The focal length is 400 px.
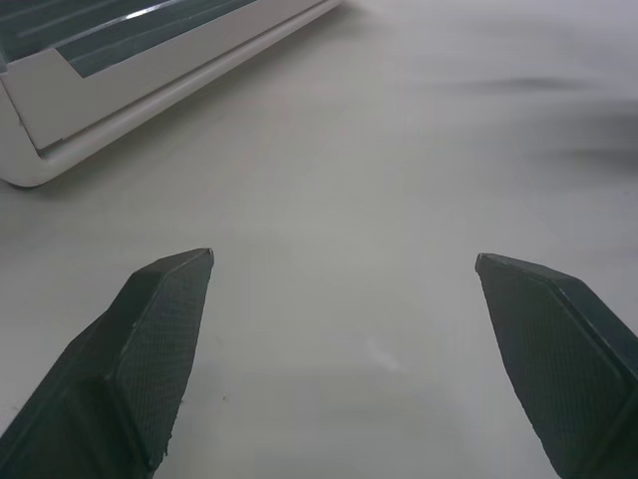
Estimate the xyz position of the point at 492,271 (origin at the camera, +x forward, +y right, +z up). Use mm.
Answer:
(92, 41, -7)

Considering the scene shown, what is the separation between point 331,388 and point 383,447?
0.068 feet

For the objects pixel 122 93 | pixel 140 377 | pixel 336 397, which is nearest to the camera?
pixel 140 377

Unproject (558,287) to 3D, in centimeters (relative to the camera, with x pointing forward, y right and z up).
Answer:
(7.1, 4.4, -0.9)

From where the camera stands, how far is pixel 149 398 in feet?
0.215

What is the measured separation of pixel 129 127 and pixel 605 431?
0.180m

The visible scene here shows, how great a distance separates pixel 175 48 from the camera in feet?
0.562

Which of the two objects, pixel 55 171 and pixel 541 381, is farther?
pixel 55 171

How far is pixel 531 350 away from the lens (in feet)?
0.254

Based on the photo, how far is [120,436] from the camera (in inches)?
2.41

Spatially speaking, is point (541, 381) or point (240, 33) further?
point (240, 33)

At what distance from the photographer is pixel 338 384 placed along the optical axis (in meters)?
0.114

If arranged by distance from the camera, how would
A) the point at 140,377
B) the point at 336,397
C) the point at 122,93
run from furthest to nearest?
the point at 122,93
the point at 336,397
the point at 140,377

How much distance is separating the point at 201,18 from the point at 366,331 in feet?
0.523

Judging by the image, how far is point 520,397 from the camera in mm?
80

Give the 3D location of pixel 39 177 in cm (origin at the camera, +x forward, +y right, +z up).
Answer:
(14.5, -10.4, 2.4)

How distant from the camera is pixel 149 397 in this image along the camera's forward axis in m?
0.065

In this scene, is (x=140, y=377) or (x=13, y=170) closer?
(x=140, y=377)

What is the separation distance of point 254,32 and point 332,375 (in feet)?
0.596

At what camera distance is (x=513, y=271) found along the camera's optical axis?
8.4cm

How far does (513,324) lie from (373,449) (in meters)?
0.049

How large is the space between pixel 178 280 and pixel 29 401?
3.1cm

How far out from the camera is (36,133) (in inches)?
5.37
